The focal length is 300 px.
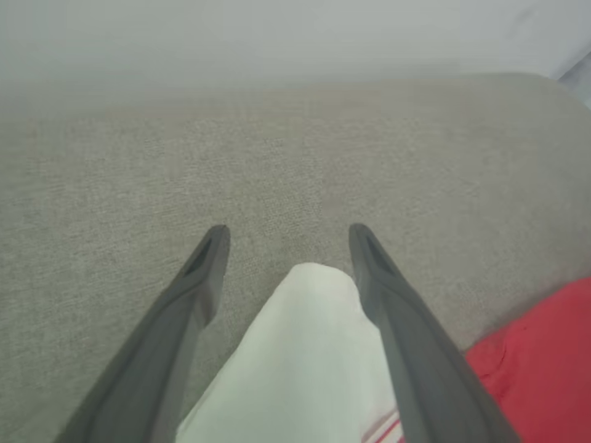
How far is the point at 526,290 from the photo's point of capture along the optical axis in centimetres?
23.6

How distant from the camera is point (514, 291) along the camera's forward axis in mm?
232

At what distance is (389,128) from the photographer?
291 mm

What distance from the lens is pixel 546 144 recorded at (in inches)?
13.78

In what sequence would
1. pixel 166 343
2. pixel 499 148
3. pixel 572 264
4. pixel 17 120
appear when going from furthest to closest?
pixel 499 148 → pixel 572 264 → pixel 17 120 → pixel 166 343

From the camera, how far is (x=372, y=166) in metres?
0.258

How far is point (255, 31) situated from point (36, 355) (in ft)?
1.250

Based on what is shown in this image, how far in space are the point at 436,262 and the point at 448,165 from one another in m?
0.111

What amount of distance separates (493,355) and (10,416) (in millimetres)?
263

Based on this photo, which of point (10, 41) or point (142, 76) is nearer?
point (10, 41)

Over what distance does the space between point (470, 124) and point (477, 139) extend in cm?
2.4

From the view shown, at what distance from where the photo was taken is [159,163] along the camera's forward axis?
21.4 centimetres

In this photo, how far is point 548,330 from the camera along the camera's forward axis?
21.8cm

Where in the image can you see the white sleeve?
[302,344]

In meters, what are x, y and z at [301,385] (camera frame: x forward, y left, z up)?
(0.158, -0.003, -0.084)

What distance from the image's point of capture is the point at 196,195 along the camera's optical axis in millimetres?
206

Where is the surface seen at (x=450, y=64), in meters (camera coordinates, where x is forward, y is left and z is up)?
(0.563, -0.299, 0.304)

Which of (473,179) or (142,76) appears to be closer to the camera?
(473,179)
